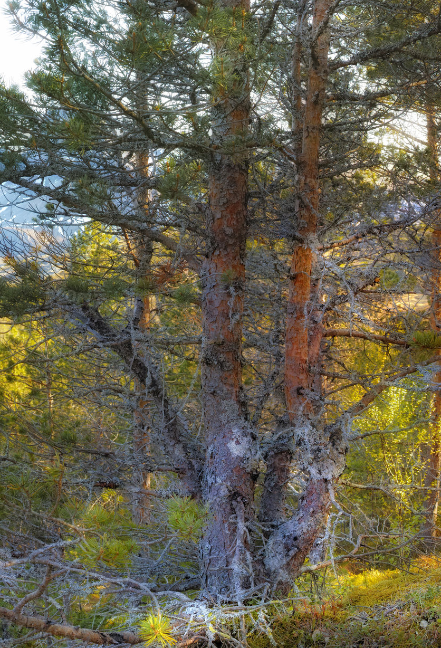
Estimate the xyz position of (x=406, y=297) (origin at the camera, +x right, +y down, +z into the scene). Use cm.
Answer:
(225, -31, 636)

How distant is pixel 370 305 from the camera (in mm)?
5316

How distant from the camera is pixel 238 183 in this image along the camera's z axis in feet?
14.5

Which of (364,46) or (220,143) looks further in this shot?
(364,46)

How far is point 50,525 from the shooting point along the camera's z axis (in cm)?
401

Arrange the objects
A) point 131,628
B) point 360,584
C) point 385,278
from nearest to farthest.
point 131,628
point 360,584
point 385,278

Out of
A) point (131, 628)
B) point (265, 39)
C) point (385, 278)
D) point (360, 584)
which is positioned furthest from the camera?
point (385, 278)

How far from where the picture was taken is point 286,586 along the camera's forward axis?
12.5ft

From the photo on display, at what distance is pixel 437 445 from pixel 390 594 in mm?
6264

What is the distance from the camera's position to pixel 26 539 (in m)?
3.90

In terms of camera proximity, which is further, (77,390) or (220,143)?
(77,390)

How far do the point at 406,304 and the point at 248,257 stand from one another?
5.98 feet

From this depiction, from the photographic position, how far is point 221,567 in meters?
3.69

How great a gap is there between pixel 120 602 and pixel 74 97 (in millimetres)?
3788

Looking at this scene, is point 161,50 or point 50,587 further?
point 50,587

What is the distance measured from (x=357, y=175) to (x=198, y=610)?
14.0 ft

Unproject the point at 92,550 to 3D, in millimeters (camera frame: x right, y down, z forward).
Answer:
(-824, 1455, 3140)

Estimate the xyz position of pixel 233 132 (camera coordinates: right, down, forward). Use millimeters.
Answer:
(99, -1574, 4285)

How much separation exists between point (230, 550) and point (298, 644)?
0.76 metres

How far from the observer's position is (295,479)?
4.58 meters

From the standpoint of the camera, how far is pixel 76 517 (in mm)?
5429

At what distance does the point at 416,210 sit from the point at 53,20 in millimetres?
3761

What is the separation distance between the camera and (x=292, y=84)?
4586 mm
